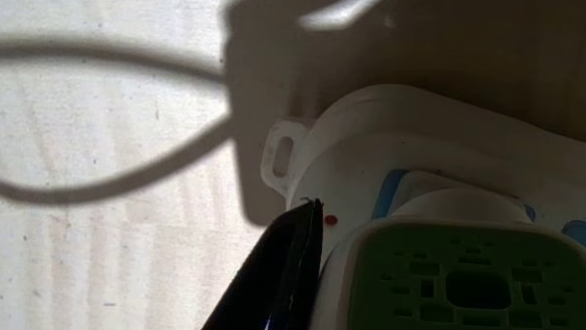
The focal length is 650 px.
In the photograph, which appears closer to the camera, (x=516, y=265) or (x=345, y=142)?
(x=516, y=265)

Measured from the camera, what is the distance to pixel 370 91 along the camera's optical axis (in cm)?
17.0

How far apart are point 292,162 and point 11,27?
0.08 m

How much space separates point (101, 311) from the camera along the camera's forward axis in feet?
0.73

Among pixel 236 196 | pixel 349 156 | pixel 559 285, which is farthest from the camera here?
pixel 236 196

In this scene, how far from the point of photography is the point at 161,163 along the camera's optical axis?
0.19 meters

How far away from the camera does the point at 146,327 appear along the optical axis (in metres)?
0.22

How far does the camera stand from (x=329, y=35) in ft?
0.56

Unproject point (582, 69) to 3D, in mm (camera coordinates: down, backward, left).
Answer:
(-25, -162, -74)

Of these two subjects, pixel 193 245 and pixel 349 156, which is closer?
pixel 349 156

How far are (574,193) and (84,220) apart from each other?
0.14 m

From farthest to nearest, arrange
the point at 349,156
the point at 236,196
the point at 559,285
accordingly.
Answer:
1. the point at 236,196
2. the point at 349,156
3. the point at 559,285

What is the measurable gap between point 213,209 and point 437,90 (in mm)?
74

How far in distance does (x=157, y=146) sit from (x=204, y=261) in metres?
0.04

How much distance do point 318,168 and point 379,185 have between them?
0.02m

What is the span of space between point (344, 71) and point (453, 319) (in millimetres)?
100

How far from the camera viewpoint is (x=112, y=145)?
194mm

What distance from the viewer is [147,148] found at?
0.19 metres

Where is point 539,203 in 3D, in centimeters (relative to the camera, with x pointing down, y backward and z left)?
(0.9, -15.6, -6.1)

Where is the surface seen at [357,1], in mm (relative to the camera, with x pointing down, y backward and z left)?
(-40, -166, -16)

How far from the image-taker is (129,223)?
0.20m

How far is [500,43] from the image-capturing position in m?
0.16

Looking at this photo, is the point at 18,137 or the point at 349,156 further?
the point at 18,137
